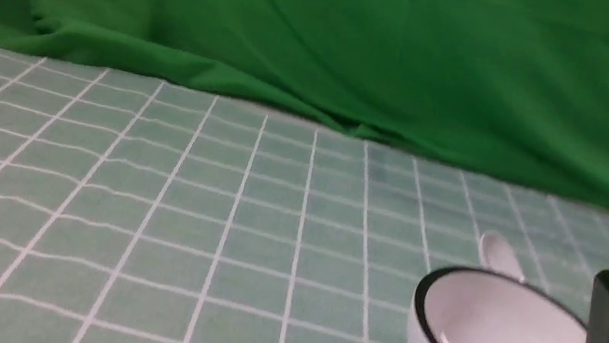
(1) How much distance separates the camera from the spot at pixel (414, 232), in millimetres?
Solution: 521
(2) What's the straight distance from the spot at pixel (15, 60) over to the spot at pixel (415, 309), in millimetres?
Solution: 396
(3) Estimate the true distance between the spot at pixel (200, 278) and the spot at pixel (468, 273). I need it in millimetres.
Solution: 151
(4) depth from camera for the spot at pixel (468, 273)
I need it in millimetres.
Solution: 386
(5) Tell me how far into the scene the spot at pixel (292, 43) sits, measured from the camera. I need it in millimetres.
Solution: 630
(6) Guess how far the spot at pixel (511, 39) is from the lens. I need it in millimetres.
Solution: 615
